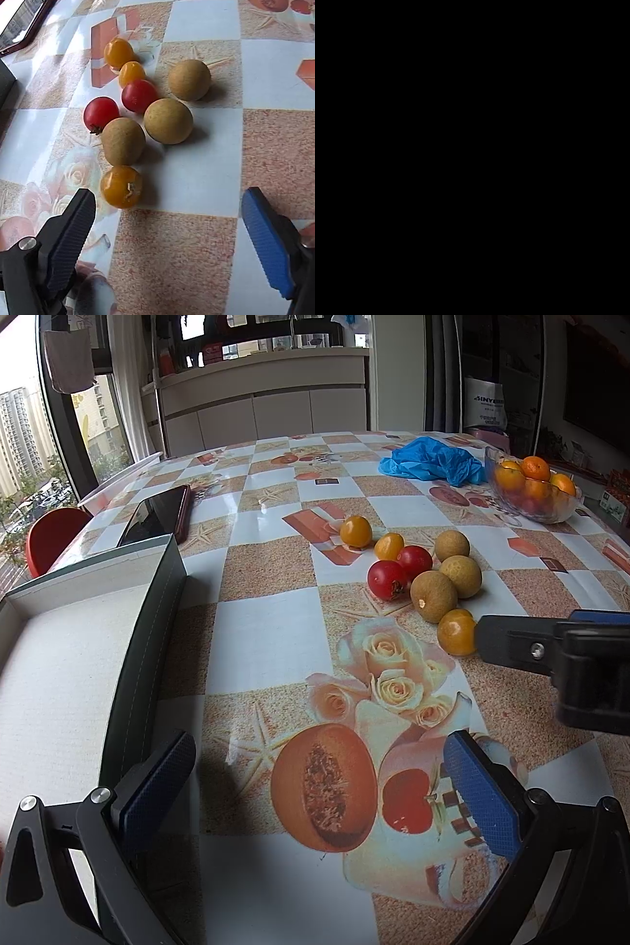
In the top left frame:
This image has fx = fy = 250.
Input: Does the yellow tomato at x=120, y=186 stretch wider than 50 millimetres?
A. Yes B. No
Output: B
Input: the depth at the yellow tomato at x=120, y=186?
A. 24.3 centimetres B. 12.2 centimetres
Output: B
